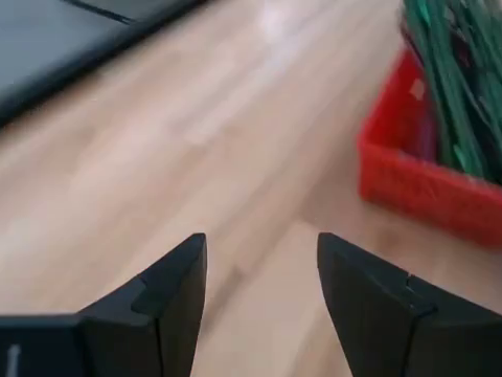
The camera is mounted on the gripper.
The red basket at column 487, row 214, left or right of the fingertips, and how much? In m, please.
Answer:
right: 0.131
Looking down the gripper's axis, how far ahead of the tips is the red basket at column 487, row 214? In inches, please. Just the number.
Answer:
3.0
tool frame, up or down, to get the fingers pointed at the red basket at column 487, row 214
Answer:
down
